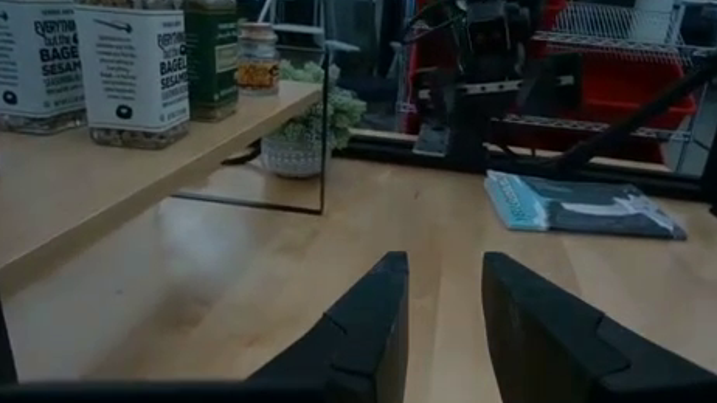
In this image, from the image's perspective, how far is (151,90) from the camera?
0.273 m

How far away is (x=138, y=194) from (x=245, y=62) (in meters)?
0.224

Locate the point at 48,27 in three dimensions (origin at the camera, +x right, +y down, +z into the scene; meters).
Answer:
(-0.167, -0.095, 0.284)

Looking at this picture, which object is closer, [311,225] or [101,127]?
[101,127]

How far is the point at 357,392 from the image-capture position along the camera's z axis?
0.055 meters

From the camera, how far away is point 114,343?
35.1cm

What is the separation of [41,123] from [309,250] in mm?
248

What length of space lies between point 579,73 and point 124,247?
1.571 ft

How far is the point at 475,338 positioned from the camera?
14.60 inches

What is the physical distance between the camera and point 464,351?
0.357m

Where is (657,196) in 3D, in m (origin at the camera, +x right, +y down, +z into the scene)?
(0.430, -0.007, 0.687)

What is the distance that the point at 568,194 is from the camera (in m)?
0.644

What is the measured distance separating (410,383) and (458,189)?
0.376 meters

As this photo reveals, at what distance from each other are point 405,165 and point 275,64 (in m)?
0.342

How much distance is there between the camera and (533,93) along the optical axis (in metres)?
0.509

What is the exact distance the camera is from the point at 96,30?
0.261 m

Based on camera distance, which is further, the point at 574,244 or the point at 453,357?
the point at 574,244

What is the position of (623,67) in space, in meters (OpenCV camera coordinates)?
(1.125, -0.570, 2.026)

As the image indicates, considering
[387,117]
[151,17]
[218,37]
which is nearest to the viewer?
[151,17]

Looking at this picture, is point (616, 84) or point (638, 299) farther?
point (616, 84)

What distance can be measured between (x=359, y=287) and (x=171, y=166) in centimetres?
20.7

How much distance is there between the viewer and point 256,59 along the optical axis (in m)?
0.432

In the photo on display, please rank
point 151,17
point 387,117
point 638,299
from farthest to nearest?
point 387,117 > point 638,299 > point 151,17
